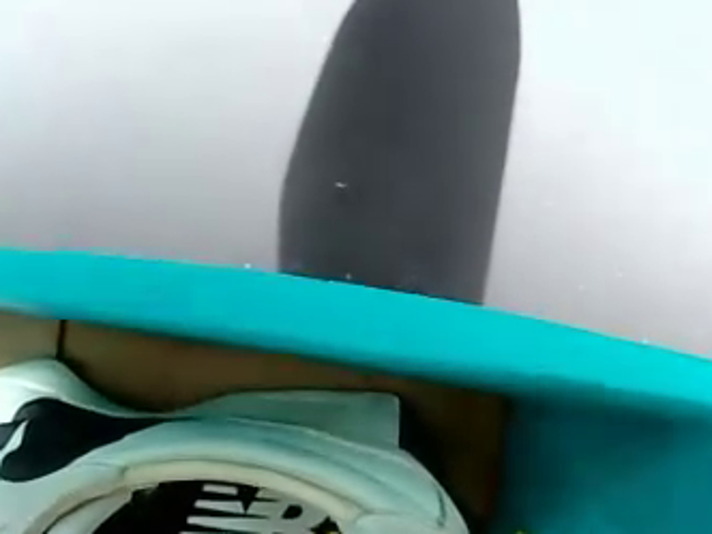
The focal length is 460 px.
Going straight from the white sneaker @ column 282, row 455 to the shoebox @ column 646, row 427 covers 90 mm.
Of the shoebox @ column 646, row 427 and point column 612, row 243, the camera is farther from point column 612, row 243.
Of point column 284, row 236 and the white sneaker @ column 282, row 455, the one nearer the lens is the white sneaker @ column 282, row 455.
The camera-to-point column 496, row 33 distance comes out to 230 mm.
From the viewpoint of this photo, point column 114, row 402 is 177 mm away.
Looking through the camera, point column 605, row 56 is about 233 mm away.
